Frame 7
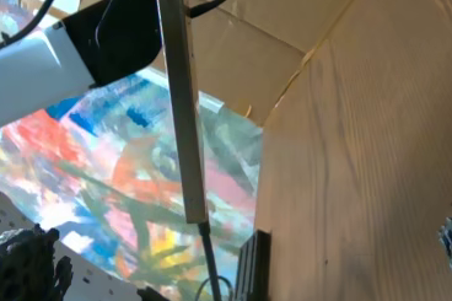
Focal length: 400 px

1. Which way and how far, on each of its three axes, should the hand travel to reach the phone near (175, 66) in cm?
left: 2.1 / up: 2.5 / forward: 5.8
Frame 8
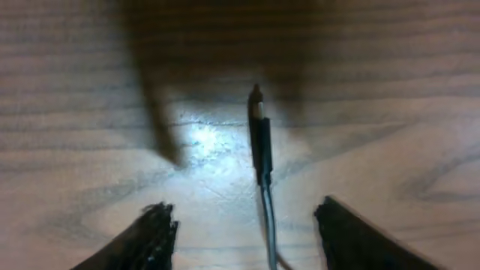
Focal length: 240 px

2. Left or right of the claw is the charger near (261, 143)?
right
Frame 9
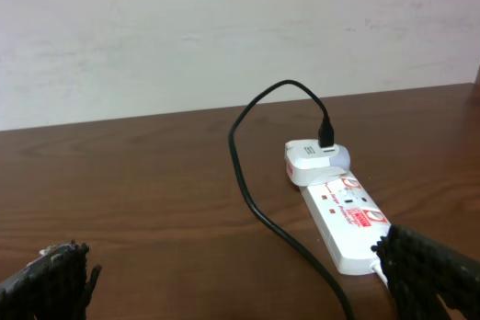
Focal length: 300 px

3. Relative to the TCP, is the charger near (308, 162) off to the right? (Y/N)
Y
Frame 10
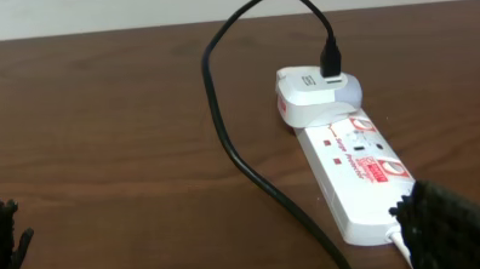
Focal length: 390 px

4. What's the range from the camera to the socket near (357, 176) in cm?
28.3
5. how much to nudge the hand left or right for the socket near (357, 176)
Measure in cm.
right: 11.6
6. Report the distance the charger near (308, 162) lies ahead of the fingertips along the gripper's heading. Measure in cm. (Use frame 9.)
23.7
